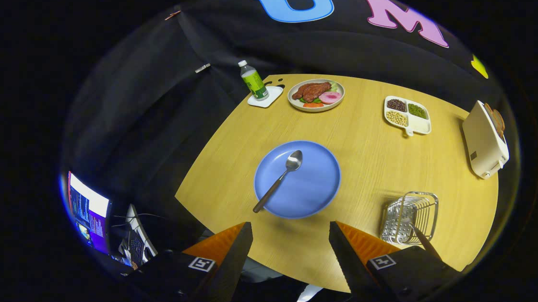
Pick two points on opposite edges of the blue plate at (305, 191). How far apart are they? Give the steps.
Actual size ≈ 20.2 cm
Edges: (254, 179), (340, 179)
Size in the image = 340 - 254 = 86 px
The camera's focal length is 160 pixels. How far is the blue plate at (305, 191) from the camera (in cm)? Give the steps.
Distance from the camera = focal length × actual size / size in the image = 160 × 20.2 / 86 = 37.6 cm
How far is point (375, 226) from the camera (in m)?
0.268
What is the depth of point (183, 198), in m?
0.442
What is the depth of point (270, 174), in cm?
38.7
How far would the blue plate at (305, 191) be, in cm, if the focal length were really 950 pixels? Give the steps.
Distance from the camera = focal length × actual size / size in the image = 950 × 20.2 / 86 = 223.1 cm
